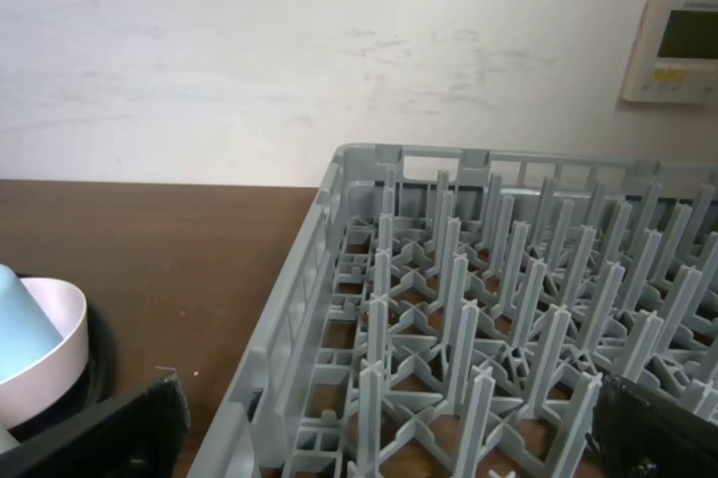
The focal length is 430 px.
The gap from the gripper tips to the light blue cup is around 28.5 centimetres.
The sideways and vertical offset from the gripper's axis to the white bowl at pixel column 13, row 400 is 22.8 centimetres to the left and 12.6 centimetres down.
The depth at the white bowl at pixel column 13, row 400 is 25.9 centimetres.
